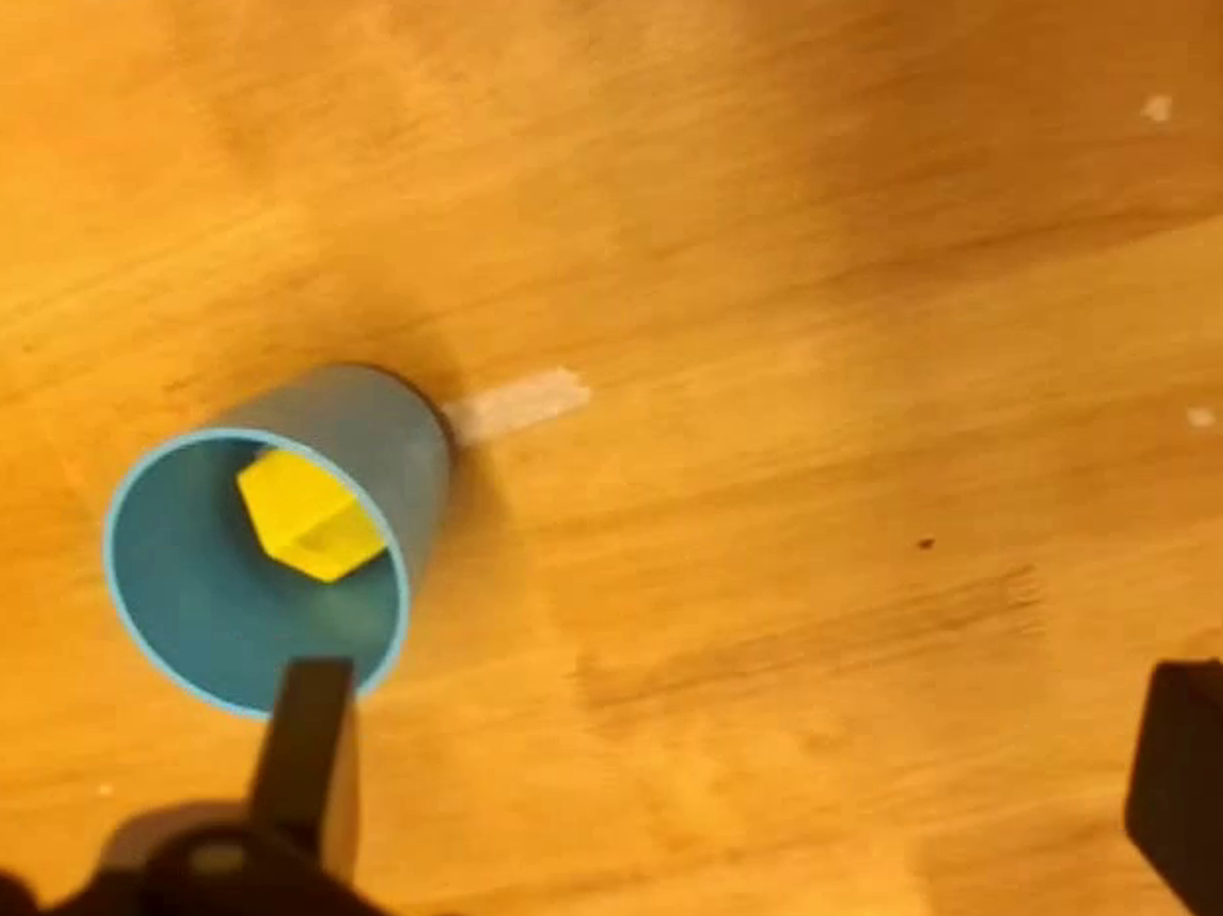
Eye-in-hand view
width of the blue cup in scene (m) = 0.095
